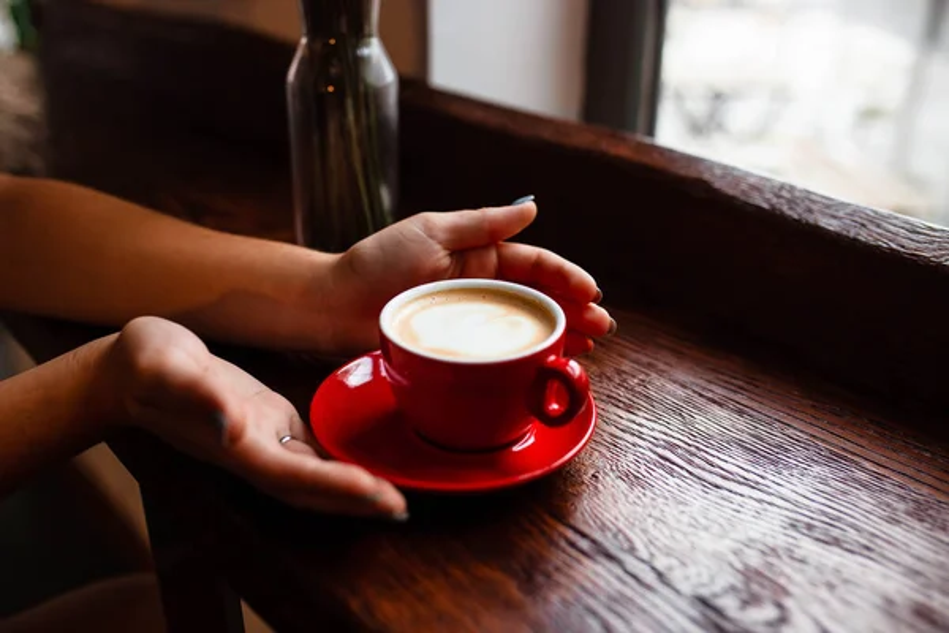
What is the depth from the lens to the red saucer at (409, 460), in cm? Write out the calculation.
Opposite edges: (311, 400), (578, 454)
Real size across the view ≈ 15.8 cm
Size in pixels = sqrt((578 - 311)^2 + (454 - 400)^2) = 272 px
Focal length ≈ 910 px
Distance from the camera = focal length * real size / size in pixels = 910 * 15.8 / 272 = 52.9 cm
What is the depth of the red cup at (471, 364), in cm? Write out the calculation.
Opposite edges: (385, 372), (585, 372)
Real size across the view ≈ 11.2 cm
Size in pixels = 585 - 385 = 200 px
Distance from the camera = focal length * real size / size in pixels = 910 * 11.2 / 200 = 51.0 cm
